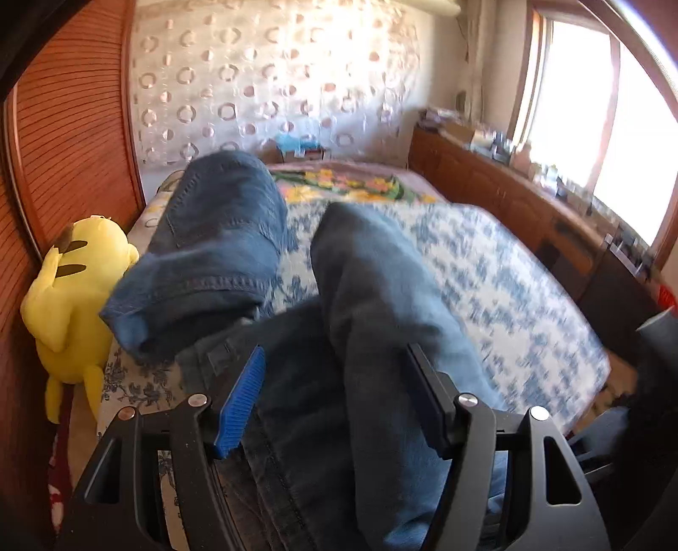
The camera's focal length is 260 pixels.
### Which is closer to where the photo was taken from, the surface at x=356, y=123 or the bed located at x=487, y=280? Tell me briefly.
Closer: the bed located at x=487, y=280

### In this picture, how far from the camera is the surface at x=398, y=132 (cm)? A rough figure will do. Tell me briefly.
Around 182 centimetres.

### What depth does the camera see the surface at x=159, y=143 at (cm)? A rough figure will do. Tell me briefly.
135 centimetres from the camera.

### Find the depth of the surface at x=290, y=252. In cm, please. A rough figure will do. Tell me briefly.
31 centimetres or so.

